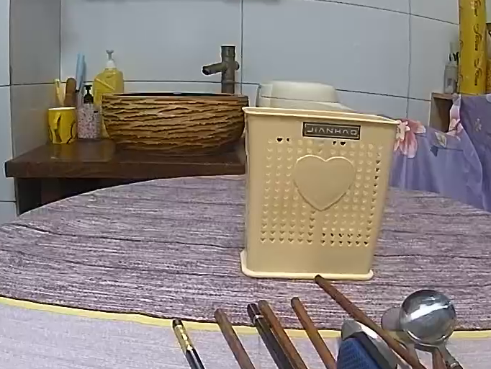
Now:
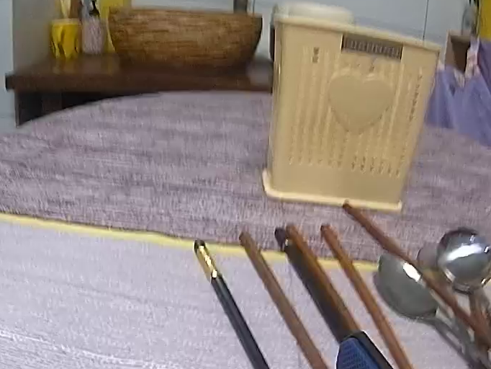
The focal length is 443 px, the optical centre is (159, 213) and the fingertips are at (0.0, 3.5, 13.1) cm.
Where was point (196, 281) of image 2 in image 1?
[173, 355]
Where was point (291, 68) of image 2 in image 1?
[258, 155]
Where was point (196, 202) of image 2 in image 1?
[177, 284]
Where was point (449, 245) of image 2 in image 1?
[410, 306]
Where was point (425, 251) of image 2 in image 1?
[389, 314]
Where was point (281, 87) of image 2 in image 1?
[250, 174]
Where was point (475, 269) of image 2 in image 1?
[436, 327]
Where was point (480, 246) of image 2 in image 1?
[441, 304]
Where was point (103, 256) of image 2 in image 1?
[92, 335]
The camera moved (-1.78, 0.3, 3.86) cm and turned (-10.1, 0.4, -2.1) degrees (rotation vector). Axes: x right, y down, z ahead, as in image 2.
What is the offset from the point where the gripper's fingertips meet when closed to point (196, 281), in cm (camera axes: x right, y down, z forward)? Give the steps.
Match in image 1: (173, 355)
Lens distortion: small
Corrected for the turn = (173, 355) rotated by (10.1, -0.4, 2.1) degrees = (166, 273)
Parallax in x = 166 - 196 = -30 px
Pixels from centre = 166 - 159 = 7 px
Depth = (focal length · move right - pixels from centre · move ahead) / parallax = (443 · (-1.78) - 7 · 3.86) / (-30) = (-788.54 - 27.02) / (-30) = -815.56 / (-30) = 27.2 cm
Right of the camera = (x - centre x) · depth / focal length = (196 - 159) · 27.2 / 443 = 2.3 cm
Down from the camera = (y - centre y) · depth / focal length = (281 - 213) · 27.2 / 443 = 4.2 cm
Offset = (right, down, depth) - fingertips = (2.3, 4.2, 27.2) - (0.0, 3.5, 13.1) = (2.3, 0.7, 14.1) cm
Would the fingertips close on that exact spot? no
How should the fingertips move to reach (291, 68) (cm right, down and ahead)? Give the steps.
Match in image 1: (258, 155)
Lens distortion: too large to triangulate
Depth by eye ≈ 32.5 cm
Right of the camera ≈ 10.4 cm
Down from the camera ≈ -11.4 cm
Offset = (right, down, depth) - fingertips = (10.4, -11.4, 32.5) - (0.0, 3.5, 13.1) = (10.4, -14.9, 19.4) cm
Would the fingertips close on that exact spot? no
